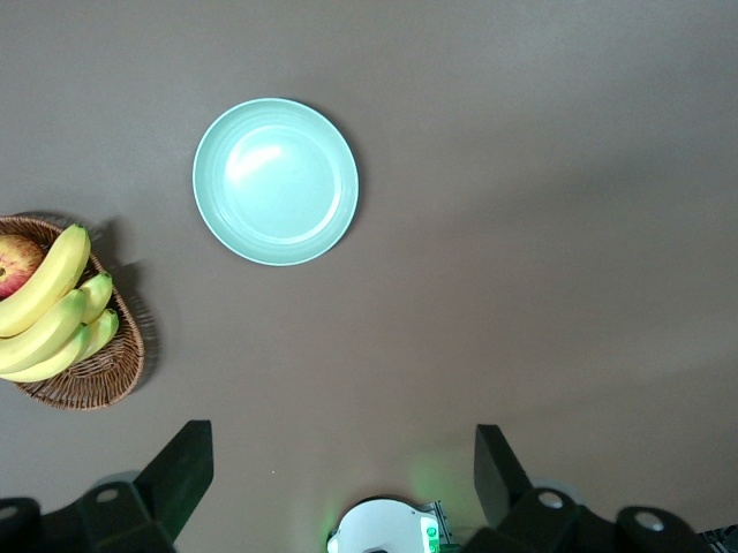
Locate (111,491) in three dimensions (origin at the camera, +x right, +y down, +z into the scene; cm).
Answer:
(-6.2, 5.0, 10.4)

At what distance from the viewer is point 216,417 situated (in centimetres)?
67.0

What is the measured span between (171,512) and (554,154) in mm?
564

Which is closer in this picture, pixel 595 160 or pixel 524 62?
pixel 524 62

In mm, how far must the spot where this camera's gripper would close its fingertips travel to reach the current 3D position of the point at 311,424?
540

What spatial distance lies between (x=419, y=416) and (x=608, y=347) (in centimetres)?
29.4

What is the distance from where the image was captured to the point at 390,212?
0.57 metres

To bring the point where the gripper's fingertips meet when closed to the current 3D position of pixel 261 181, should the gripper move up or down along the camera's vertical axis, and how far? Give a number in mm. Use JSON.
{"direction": "up", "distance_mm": 187}

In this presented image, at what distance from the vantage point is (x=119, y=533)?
0.09m

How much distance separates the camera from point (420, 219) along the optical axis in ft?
1.90

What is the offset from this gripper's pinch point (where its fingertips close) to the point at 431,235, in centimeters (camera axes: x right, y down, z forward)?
(8.8, -12.2, 42.1)

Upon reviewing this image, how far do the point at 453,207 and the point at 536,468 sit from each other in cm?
44.7

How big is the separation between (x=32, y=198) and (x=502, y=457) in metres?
0.66

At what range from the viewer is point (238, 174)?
0.55 m

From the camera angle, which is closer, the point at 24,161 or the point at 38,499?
the point at 24,161

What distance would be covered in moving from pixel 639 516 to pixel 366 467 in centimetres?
65.5

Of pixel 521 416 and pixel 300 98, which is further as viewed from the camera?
pixel 521 416

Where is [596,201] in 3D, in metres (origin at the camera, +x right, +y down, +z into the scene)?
(0.290, -0.104, 0.576)

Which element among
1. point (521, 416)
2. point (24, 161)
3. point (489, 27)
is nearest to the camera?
point (489, 27)

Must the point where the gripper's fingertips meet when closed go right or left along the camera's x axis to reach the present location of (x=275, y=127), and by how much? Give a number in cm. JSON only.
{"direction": "left", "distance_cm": 10.6}

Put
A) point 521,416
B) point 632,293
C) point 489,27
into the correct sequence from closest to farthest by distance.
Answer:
point 489,27
point 632,293
point 521,416

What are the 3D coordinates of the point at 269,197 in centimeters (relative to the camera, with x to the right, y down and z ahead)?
(-13.0, -10.6, 56.2)

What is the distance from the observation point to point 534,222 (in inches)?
22.99

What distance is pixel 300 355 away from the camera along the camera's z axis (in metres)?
0.64

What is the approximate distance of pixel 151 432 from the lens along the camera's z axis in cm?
67.7

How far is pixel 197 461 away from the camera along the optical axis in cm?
13.8

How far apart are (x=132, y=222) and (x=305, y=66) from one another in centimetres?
29.5
